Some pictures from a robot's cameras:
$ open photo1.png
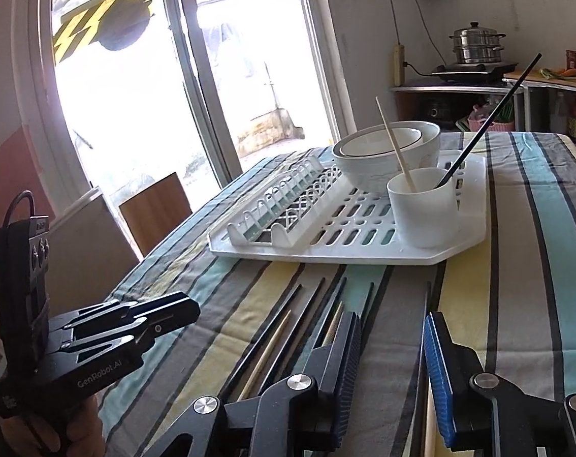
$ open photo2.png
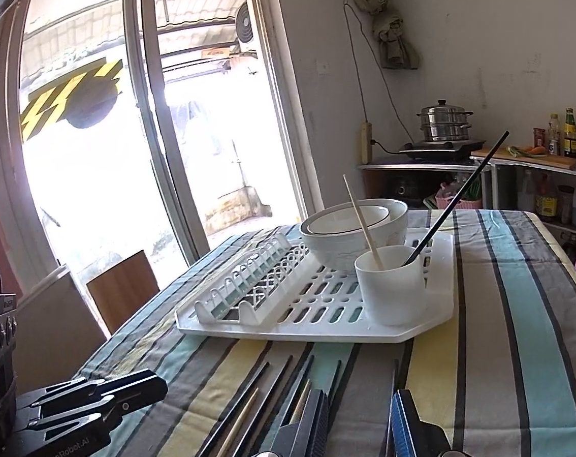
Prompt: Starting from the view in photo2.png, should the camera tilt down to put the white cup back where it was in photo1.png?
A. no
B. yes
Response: B

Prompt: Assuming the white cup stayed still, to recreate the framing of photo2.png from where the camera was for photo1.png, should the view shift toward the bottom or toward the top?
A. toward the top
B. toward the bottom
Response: A

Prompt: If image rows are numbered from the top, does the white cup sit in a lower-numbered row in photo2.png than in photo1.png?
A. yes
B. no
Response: B

